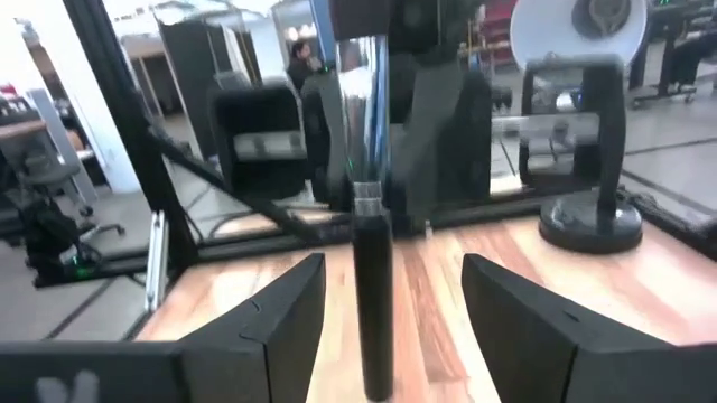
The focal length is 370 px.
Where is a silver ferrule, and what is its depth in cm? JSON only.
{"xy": [372, 68], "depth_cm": 8.7}
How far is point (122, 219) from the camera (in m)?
3.16
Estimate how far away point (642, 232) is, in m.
0.50
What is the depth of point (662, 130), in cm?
309.7
